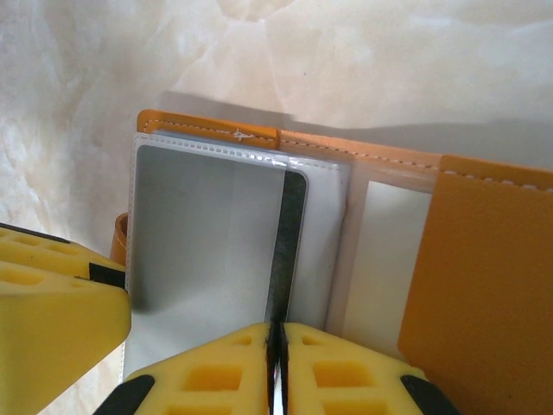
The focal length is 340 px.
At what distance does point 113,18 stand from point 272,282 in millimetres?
135

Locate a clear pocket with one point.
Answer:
(321, 233)

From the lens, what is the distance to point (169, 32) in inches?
4.83

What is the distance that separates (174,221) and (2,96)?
233mm

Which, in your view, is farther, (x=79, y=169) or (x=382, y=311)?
(x=79, y=169)

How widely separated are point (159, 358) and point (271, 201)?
0.07 m

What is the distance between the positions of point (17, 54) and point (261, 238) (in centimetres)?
23.2

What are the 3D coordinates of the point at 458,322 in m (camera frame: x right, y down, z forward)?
(0.035, 0.021, 0.065)

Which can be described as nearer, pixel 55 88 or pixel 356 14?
pixel 356 14

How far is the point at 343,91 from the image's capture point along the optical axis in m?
0.08

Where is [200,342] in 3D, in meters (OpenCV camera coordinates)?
(-0.023, 0.040, 0.103)

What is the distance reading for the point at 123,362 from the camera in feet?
0.38

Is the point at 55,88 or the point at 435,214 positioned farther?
the point at 55,88

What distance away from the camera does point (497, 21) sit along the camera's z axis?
64mm

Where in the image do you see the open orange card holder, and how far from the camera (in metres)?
(484,294), 0.062 metres

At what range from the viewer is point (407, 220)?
7.7 cm

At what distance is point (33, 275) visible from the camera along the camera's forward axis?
0.09 m

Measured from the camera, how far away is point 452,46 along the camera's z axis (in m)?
0.07

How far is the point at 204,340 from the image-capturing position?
0.10 m
